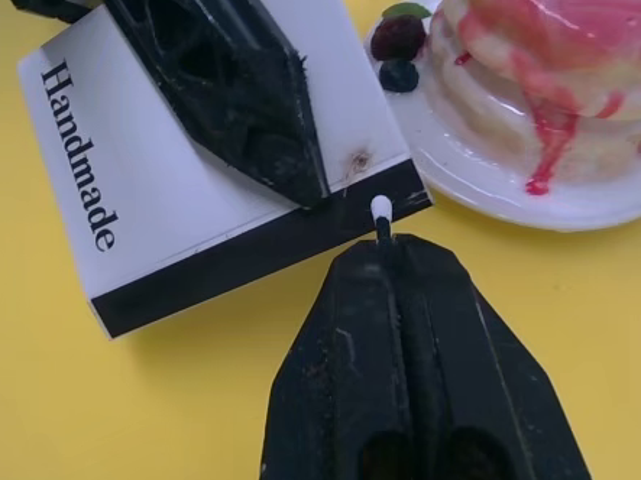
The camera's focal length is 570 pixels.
Depth reading at the match at (382, 216)?
Close to 0.102 m.

Depth reading at the matchbox at (188, 178)?
Close to 0.114 m.

Depth reading at the point at (608, 130)?
Close to 0.162 m.

Depth reading at the point at (103, 302)?
Close to 0.119 m.

Depth reading at the point at (133, 117)?
Close to 0.118 m.

Depth reading at the point at (463, 25)?
Close to 0.165 m.

